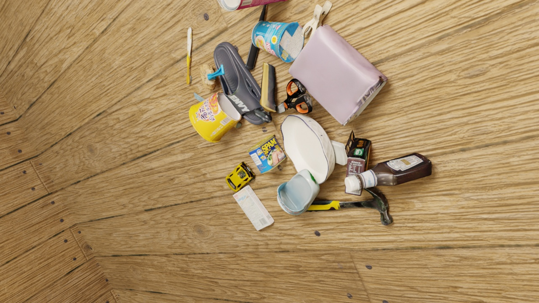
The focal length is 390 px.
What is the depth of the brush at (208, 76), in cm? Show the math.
Opposite edges: (210, 65), (210, 90)
True size across the line of sight ~ 7.2 cm
Size in the image = 90 - 65 = 25 px
Depth = focal length * true size / size in the image = 390 * 7.2 / 25 = 112.3 cm
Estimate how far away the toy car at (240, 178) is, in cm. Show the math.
Opposite edges: (228, 186), (250, 168)
True size across the line of sight ~ 9.7 cm
Size in the image = sqrt((250 - 228)**2 + (186 - 168)**2) = 28 px
Depth = focal length * true size / size in the image = 390 * 9.7 / 28 = 135.1 cm
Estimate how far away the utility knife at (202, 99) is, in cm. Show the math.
Opposite edges: (193, 95), (241, 127)
True size across the line of sight ~ 18.8 cm
Size in the image = sqrt((241 - 193)**2 + (127 - 95)**2) = 58 px
Depth = focal length * true size / size in the image = 390 * 18.8 / 58 = 126.4 cm
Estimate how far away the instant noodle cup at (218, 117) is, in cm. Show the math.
Opposite edges: (196, 131), (231, 102)
True size across the line of sight ~ 14.0 cm
Size in the image = sqrt((231 - 196)**2 + (131 - 102)**2) = 45 px
Depth = focal length * true size / size in the image = 390 * 14.0 / 45 = 121.3 cm
